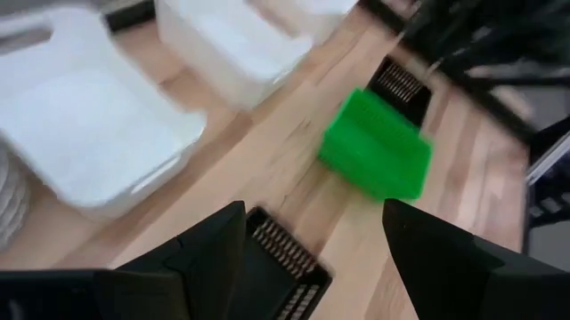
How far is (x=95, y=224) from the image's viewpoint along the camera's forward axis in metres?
0.283

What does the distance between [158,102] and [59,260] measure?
0.590 feet

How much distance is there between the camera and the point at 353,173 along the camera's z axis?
408 mm

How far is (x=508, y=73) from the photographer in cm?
65.7

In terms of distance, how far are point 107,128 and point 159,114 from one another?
2.38 inches

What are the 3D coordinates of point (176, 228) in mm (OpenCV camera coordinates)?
(-120, 71, 312)

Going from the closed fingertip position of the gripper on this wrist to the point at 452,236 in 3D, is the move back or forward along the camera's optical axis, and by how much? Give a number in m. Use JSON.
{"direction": "back", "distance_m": 0.036}

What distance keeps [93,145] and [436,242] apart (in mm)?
351

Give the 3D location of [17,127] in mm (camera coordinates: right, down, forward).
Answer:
(-277, -36, 293)

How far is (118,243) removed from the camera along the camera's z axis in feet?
0.932

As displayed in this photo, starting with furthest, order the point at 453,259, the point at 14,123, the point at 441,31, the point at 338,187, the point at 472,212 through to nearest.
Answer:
the point at 441,31 → the point at 472,212 → the point at 338,187 → the point at 14,123 → the point at 453,259

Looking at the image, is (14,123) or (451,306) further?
(14,123)

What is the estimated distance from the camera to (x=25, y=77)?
0.984 ft

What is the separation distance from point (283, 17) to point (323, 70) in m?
0.125

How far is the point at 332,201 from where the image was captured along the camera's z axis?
0.408 meters

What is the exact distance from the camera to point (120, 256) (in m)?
0.280

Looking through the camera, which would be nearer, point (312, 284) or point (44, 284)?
point (44, 284)

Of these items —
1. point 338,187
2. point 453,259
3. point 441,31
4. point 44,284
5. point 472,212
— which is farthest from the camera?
point 441,31

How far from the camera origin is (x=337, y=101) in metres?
0.506

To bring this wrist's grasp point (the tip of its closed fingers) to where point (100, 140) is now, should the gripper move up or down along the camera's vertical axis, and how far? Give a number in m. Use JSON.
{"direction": "up", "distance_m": 0.043}

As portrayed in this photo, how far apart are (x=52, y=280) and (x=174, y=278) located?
2.3 cm

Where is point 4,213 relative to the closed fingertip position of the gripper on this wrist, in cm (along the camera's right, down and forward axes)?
(-22.7, 2.0, 10.9)

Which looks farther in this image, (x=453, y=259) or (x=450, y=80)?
(x=450, y=80)

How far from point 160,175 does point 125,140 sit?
0.287ft

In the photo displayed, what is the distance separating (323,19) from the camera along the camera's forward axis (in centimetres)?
50.1

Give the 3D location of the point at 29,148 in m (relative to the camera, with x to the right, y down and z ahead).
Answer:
(-0.261, -0.015, 0.289)

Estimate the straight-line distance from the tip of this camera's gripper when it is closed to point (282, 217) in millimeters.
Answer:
264
